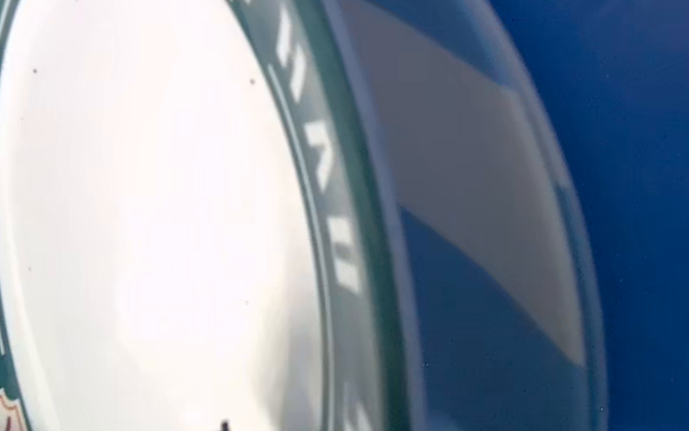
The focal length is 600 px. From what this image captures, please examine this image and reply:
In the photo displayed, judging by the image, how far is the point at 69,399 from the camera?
174 millimetres

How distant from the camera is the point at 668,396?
0.333 ft

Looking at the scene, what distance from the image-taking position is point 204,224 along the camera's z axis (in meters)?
0.117

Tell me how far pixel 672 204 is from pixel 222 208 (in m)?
0.073

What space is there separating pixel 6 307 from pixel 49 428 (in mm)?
37

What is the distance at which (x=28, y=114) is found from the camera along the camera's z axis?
0.157 meters

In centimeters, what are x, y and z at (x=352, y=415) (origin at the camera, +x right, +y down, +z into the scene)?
(0.0, 1.9, 6.6)

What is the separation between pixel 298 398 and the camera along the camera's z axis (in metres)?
0.108

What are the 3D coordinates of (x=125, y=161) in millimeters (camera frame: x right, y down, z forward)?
(-50, -12, 133)

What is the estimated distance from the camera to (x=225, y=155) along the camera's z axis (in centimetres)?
10.8

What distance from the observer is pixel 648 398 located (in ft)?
0.340

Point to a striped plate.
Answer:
(477, 152)

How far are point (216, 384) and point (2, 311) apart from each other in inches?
4.05

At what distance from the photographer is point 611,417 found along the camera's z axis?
0.108 metres
